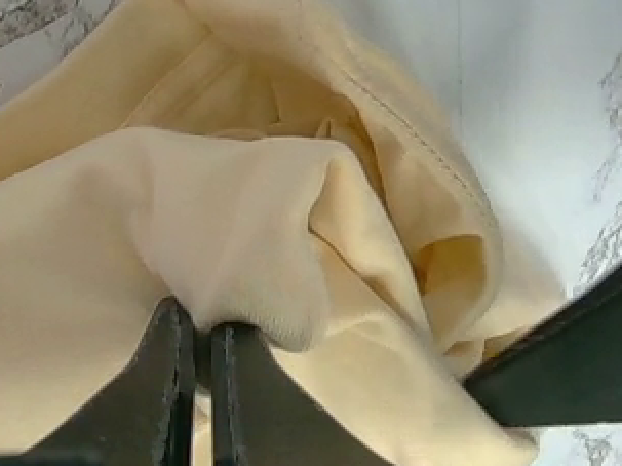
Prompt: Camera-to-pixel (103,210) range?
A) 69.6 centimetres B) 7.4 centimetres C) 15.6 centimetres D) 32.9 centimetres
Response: C)

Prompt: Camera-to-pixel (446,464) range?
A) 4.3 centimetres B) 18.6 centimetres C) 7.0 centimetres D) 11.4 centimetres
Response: B)

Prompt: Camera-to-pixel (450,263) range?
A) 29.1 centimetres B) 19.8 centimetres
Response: B)

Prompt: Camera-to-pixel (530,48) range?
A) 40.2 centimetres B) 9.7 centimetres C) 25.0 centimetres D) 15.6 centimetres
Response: C)

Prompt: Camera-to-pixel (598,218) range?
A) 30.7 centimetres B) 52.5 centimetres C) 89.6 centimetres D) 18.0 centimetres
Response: A)

